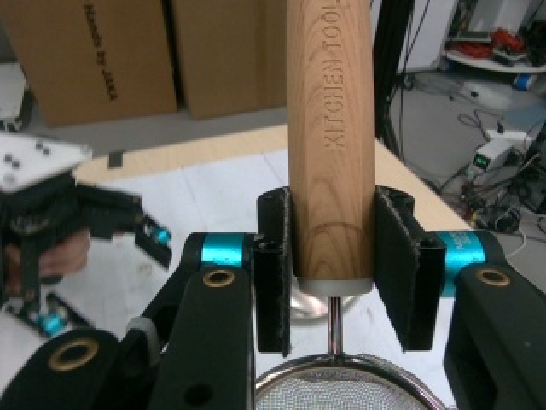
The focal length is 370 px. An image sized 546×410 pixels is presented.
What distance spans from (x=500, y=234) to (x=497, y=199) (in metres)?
0.18

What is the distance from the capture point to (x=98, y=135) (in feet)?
5.94

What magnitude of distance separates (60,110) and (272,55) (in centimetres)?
103.8

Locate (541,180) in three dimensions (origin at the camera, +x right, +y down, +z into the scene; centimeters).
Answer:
(108.5, -10.0, 142.8)

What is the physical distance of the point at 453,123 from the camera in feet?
6.80

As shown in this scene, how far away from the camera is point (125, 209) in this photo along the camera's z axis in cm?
32.3

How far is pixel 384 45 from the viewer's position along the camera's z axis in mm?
1337

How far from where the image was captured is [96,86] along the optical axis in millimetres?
1760

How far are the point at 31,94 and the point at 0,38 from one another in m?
0.51

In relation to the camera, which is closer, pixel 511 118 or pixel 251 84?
pixel 251 84

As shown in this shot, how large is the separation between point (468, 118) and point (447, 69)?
71.5 cm

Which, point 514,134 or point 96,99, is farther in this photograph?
point 514,134

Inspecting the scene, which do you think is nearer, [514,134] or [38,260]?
[38,260]

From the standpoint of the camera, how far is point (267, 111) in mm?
2041

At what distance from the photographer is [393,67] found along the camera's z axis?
1396 millimetres

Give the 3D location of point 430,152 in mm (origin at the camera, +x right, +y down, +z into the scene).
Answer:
(807, -266, 1846)

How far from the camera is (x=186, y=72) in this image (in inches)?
69.20
